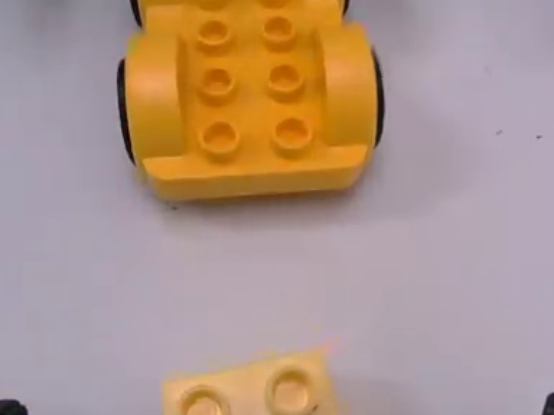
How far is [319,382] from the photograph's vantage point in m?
0.100

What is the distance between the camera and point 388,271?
13.6cm

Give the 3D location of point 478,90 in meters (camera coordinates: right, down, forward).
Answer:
(0.058, -0.034, 0.163)

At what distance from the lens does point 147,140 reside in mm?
123

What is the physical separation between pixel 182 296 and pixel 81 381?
28mm

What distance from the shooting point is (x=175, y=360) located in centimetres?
12.4

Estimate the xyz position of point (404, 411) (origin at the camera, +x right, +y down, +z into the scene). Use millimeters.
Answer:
(27, 44, 120)

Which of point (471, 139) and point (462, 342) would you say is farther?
point (471, 139)

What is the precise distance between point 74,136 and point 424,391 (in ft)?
0.360

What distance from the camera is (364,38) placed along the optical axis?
129 millimetres

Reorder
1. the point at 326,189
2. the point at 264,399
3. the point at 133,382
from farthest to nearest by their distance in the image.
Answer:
the point at 326,189, the point at 133,382, the point at 264,399

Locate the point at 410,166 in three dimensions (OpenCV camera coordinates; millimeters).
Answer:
(35, -11, 150)

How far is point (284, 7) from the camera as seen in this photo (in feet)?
0.487

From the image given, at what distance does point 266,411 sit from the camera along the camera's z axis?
0.097 metres

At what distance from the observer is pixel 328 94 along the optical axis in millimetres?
124

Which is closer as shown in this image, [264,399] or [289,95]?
[264,399]

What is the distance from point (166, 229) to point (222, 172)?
0.083 feet

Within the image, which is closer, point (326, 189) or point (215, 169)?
point (215, 169)

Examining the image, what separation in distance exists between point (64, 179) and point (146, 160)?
0.111ft

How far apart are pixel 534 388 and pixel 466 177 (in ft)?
0.180

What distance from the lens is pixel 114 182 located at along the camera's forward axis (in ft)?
0.480

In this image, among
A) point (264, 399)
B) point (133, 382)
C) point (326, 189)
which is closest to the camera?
point (264, 399)

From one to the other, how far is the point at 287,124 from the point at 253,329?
0.047 meters
